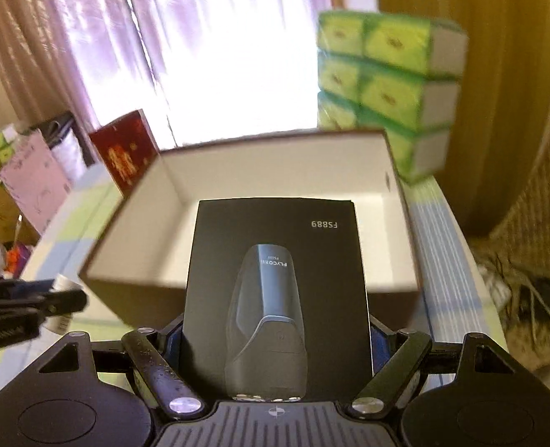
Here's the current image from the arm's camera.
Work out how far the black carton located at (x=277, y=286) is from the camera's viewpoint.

112 mm

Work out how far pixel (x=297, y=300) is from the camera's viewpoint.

110 mm

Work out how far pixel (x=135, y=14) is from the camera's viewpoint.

1084 mm

